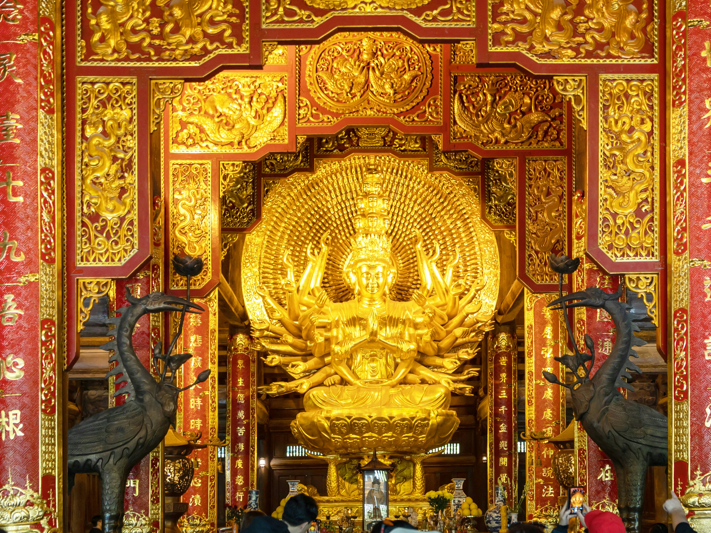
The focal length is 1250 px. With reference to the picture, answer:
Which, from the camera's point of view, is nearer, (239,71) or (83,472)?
(83,472)

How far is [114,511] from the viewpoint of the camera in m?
6.68

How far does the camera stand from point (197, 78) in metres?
6.62

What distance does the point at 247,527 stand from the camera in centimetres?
351

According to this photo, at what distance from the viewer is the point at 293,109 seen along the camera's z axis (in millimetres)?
9883

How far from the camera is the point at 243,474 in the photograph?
41.6 ft

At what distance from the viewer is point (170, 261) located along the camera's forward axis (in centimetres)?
905

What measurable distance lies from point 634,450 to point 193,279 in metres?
4.38

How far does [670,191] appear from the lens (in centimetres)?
648

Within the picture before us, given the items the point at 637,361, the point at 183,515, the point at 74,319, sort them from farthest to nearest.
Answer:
the point at 183,515
the point at 637,361
the point at 74,319

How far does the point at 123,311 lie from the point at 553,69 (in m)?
2.68

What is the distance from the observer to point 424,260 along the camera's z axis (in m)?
12.3

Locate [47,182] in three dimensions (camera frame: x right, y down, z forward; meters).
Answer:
(-1.58, -0.43, 6.37)

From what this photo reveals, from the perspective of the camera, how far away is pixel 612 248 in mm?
6548

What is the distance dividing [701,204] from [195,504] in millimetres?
5946

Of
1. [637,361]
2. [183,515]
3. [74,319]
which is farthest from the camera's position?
[183,515]

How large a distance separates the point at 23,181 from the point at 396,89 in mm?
4296

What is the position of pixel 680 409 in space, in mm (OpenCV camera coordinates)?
(1634, 719, 6291)

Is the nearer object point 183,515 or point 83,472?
point 83,472

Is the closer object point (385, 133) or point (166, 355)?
point (166, 355)

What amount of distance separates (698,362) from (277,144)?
4583mm

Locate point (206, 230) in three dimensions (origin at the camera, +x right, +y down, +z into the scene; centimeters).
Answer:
(-121, -29, 1012)

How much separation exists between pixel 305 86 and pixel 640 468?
4538 mm
